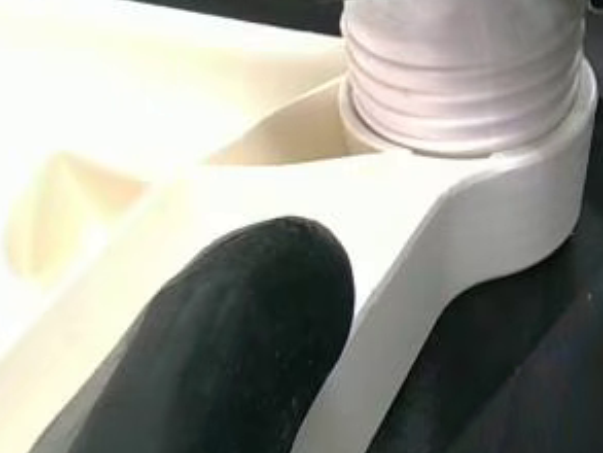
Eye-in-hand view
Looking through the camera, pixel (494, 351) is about 6.6 inches away.
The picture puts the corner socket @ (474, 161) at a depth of 6.4 inches.
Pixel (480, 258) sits 6.8 inches from the camera.
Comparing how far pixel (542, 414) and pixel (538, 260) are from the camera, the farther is pixel (538, 260).
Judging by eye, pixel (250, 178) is 6.4 inches from the camera.
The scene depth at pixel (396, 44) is 6.0 inches.
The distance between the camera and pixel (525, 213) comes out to 6.6 inches.
